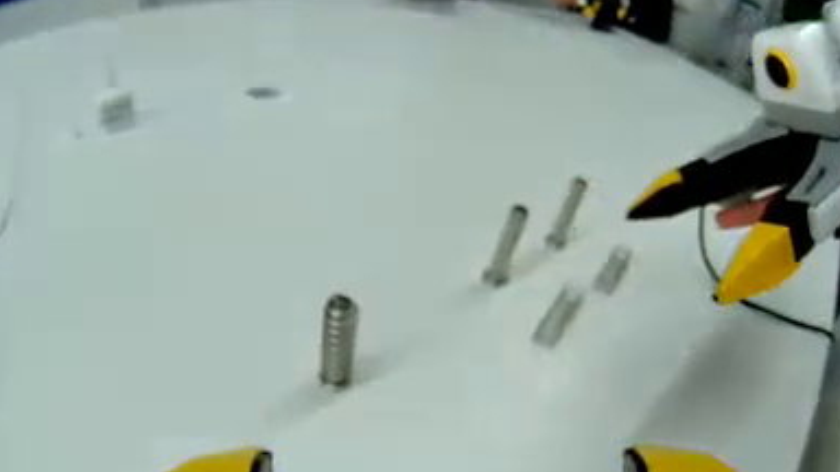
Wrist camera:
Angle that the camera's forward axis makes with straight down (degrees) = 52 degrees
